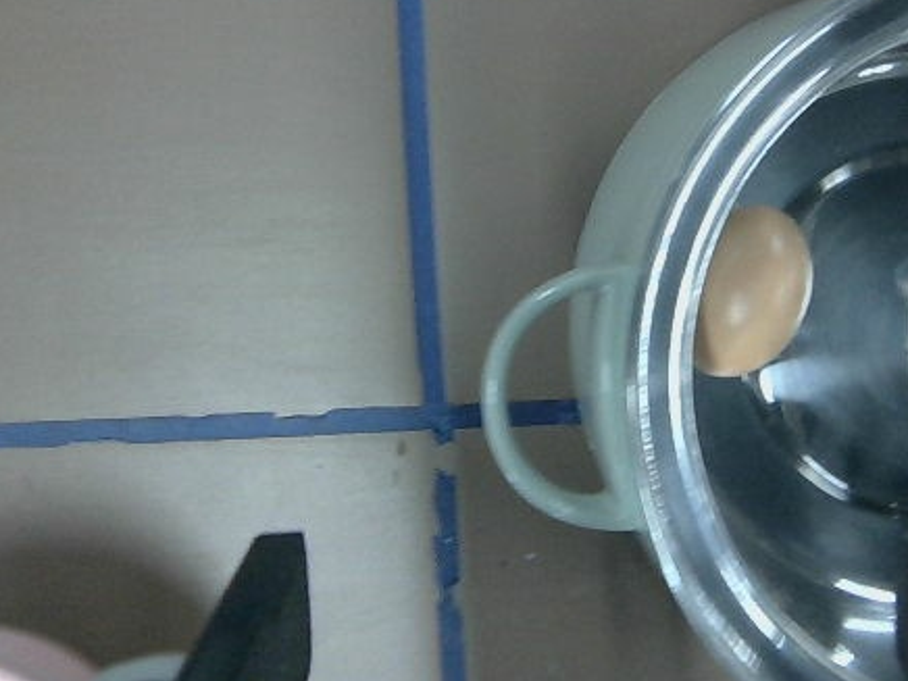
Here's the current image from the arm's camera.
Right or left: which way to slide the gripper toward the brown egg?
right
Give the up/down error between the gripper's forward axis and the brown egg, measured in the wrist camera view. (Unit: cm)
1.6 up
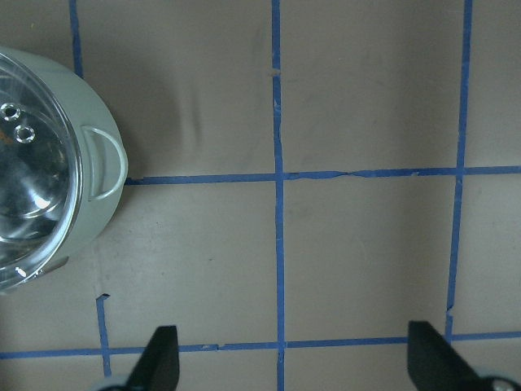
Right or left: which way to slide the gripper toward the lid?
left
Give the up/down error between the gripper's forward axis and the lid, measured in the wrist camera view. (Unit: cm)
8.1 up
